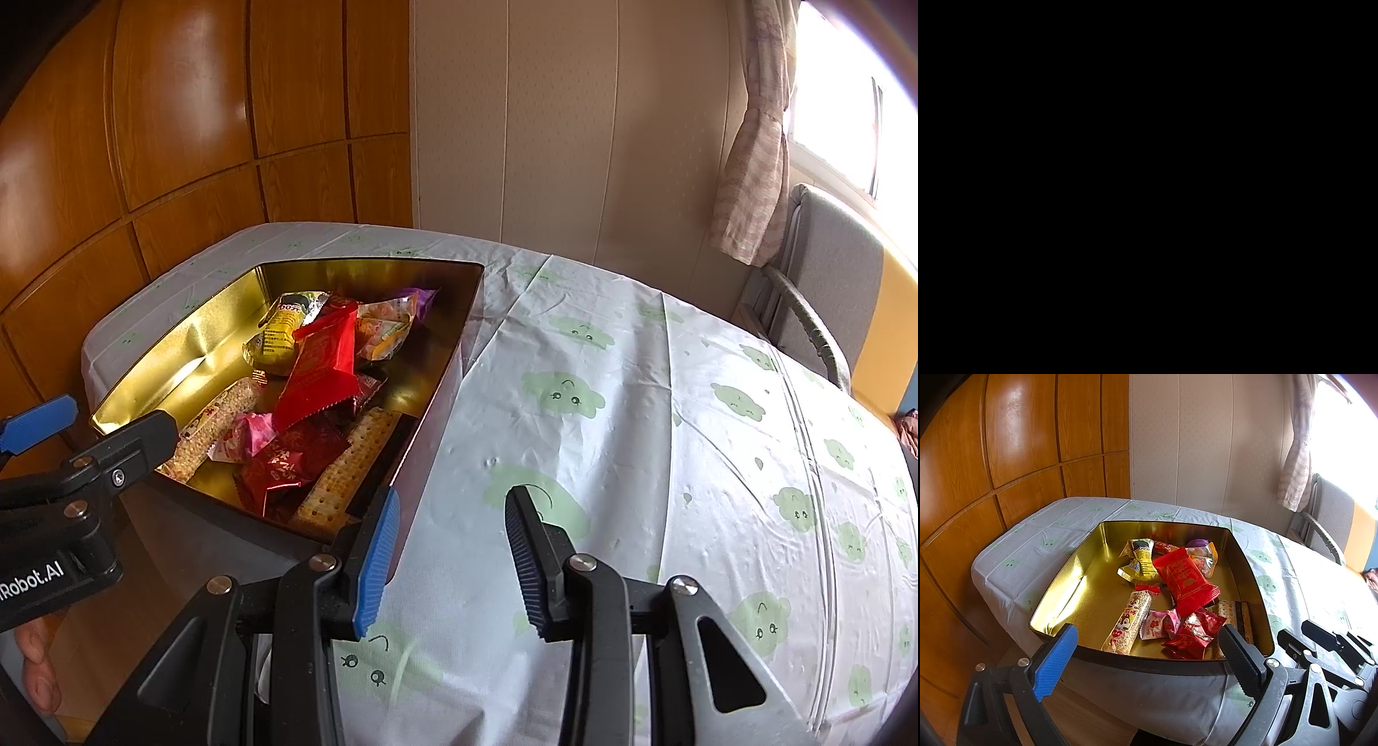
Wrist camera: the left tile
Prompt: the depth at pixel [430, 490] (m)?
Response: Approx. 0.199m

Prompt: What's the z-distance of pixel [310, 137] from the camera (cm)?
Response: Approx. 78.5cm

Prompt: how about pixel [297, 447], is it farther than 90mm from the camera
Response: Yep

